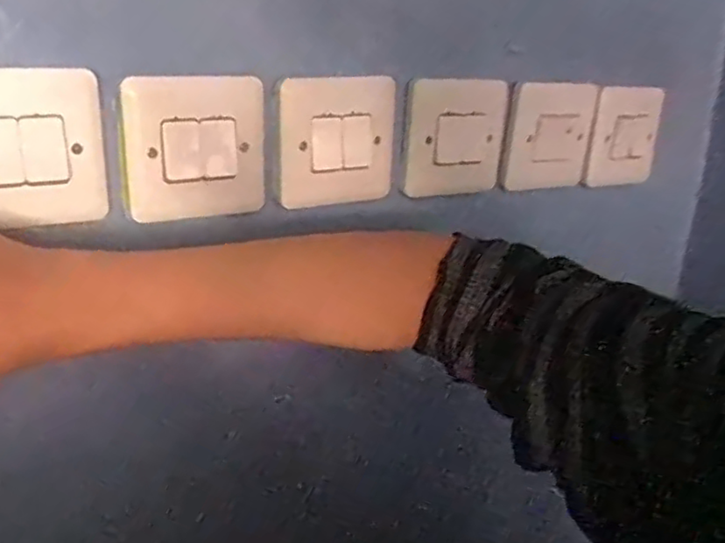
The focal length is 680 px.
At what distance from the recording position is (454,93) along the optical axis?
0.453 m

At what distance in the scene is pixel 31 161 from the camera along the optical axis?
13.30 inches

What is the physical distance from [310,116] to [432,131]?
96 millimetres

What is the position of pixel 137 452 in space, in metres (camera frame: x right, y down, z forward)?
(-0.145, 0.116, 0.435)

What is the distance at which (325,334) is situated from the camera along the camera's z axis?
391 millimetres

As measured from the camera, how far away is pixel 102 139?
359 mm

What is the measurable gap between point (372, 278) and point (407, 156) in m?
0.101

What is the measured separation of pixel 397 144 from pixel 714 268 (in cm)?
53.3

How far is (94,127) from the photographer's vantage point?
35.4 centimetres

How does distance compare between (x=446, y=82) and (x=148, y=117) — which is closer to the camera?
(x=148, y=117)

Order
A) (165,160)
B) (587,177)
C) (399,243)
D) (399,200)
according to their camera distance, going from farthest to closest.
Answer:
1. (587,177)
2. (399,200)
3. (399,243)
4. (165,160)

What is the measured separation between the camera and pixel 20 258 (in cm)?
31.4

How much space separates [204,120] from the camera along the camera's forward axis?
375 mm

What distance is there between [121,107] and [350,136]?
0.138 meters

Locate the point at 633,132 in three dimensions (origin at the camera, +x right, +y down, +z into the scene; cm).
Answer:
(22.2, -11.4, 55.5)

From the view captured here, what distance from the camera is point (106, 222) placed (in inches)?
14.60

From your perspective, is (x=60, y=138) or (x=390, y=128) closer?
(x=60, y=138)

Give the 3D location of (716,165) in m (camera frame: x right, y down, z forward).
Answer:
(0.355, -0.107, 0.679)

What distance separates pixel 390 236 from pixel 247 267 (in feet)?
0.305

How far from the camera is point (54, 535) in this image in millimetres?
426

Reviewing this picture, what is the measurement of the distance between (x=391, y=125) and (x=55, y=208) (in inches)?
8.14

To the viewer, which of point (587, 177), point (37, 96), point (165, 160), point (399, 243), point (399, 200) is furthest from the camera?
point (587, 177)

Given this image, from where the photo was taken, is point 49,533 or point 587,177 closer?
point 49,533
